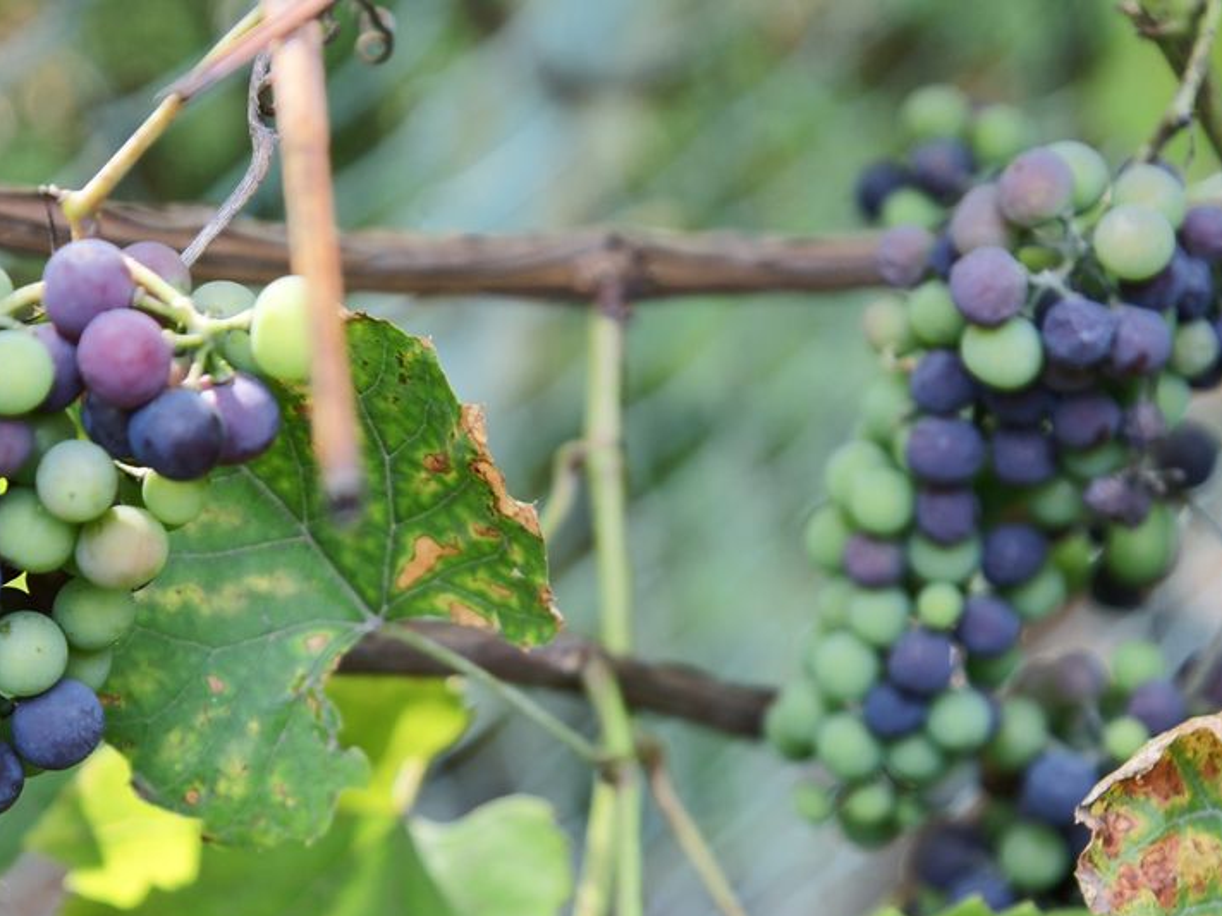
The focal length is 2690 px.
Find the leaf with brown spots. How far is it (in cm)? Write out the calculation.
Pixel: (318, 600)
Edge pixels: (155, 798), (471, 409)
Apparent span = sqrt((471 - 155)^2 + (798 - 409)^2) = 501 px
True span: about 8.3 cm
Depth = focal length * true span / apparent span = 2690 * 8.3 / 501 = 44.6 cm
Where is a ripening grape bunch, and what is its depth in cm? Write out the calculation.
Pixel: (1011, 452)
Edge pixels: (879, 841), (1111, 167)
Apparent span = sqrt((1111 - 879)^2 + (841 - 167)^2) = 713 px
True span: about 13.2 cm
Depth = focal length * true span / apparent span = 2690 * 13.2 / 713 = 49.8 cm
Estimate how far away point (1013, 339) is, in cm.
46.7
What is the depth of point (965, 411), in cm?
49.4
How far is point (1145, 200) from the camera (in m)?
0.467
